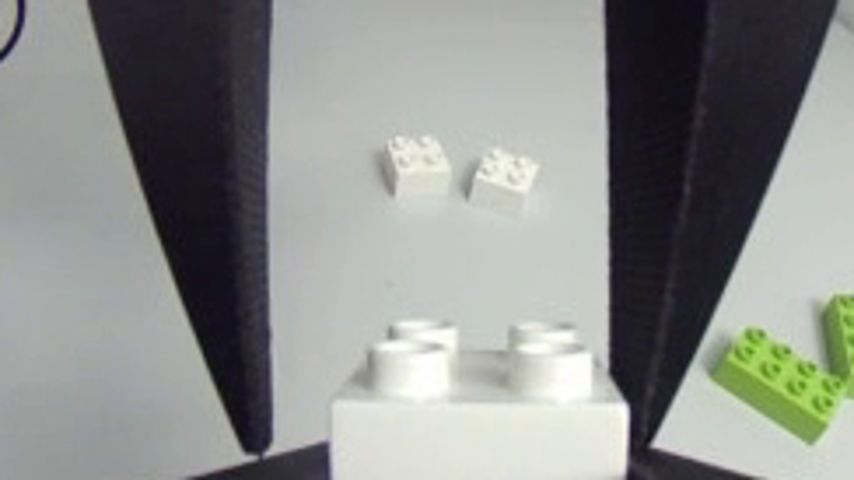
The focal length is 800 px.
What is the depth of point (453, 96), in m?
0.55
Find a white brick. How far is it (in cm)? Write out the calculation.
Position in the image: (477, 471)
Endpoints: (330, 450), (624, 450)
Span in pixels = 624 - 330 = 294 px
Physical span: about 3.1 cm
Distance from the camera = focal length * physical span / span in pixels = 800 * 3.1 / 294 = 8.4 cm
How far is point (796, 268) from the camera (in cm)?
47.4
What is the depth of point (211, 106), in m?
0.08
